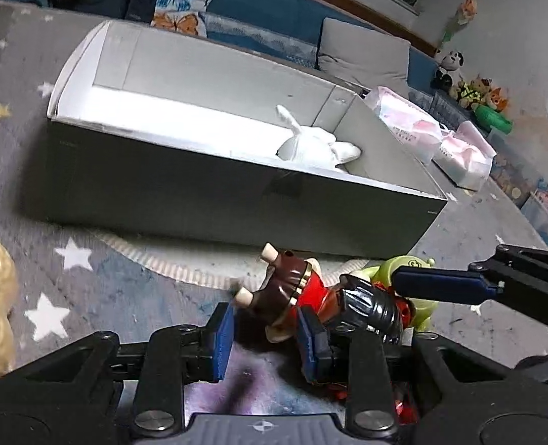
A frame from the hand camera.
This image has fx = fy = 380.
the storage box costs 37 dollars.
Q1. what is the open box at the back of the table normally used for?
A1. holding or storing things

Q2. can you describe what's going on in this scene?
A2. a black robot gripper is reaching over a table with a star pattern on it. a few soft toys are lying near the gripper, and there's an open box behind them with something white inside. more colourful toys and some seating can be seen in the background.

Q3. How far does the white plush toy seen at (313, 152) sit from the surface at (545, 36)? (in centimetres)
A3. 252.7

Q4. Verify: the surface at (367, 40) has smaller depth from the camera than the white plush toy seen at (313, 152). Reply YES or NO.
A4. NO

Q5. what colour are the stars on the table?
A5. the stars are white.

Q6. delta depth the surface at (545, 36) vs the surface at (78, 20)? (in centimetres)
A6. 128.0

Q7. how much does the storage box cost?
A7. the storage box costs 37 dollars.

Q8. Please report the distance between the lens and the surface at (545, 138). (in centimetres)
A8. 181.2

